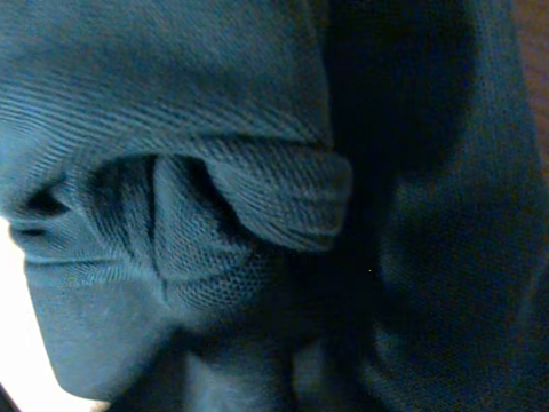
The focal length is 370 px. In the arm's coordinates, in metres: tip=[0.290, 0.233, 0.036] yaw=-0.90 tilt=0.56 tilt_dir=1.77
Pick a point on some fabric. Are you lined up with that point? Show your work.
Fabric: at (256, 160)
Spot straight below the gripper: (240, 340)
Gap right in the picture ≈ 0.006 m
Gap up in the picture ≈ 0.046 m
Picture right, in the arm's axes = (cos(yaw), sin(yaw)) = (cos(-0.90), sin(-0.90)) = (0.622, -0.783)
Picture up, in the arm's axes = (-sin(yaw), cos(yaw)) = (0.783, 0.622)
Move = gap right * picture right + gap up * picture up = 0.006 * (0.622, -0.783) + 0.046 * (0.783, 0.622) = (0.040, 0.024) m
New position = tip + move = (0.290, 0.233) + (0.040, 0.024) = (0.330, 0.257) m
Distance to move = sqrt(0.040^2 + 0.024^2) = 0.047 m
Lined up (within 0.02 m)? 0.047 >= 0.02, so no
